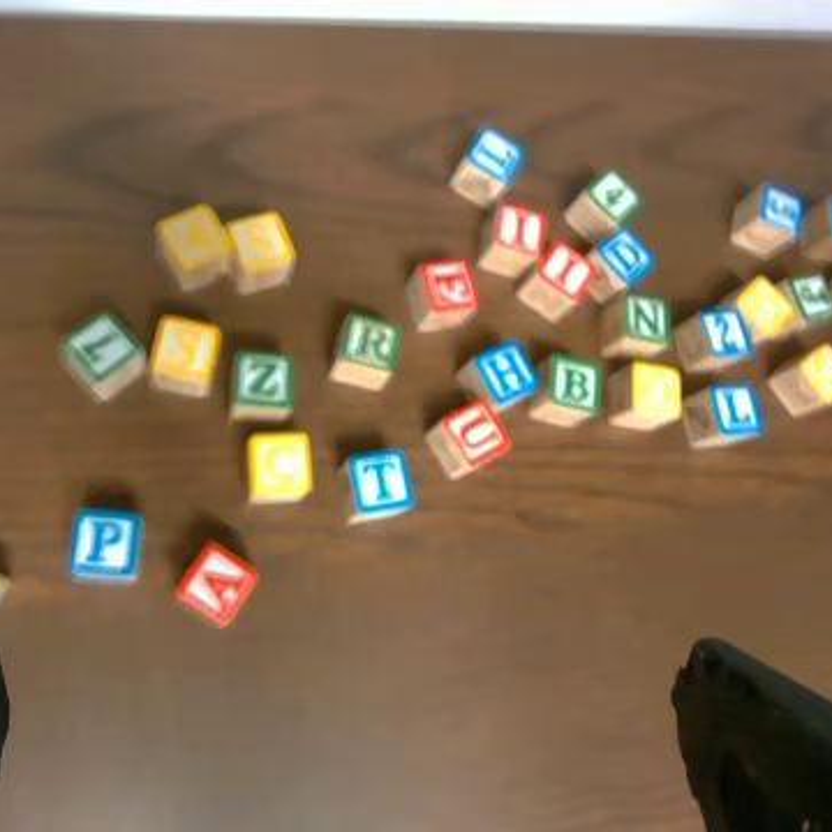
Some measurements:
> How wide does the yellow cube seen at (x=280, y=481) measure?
32 millimeters
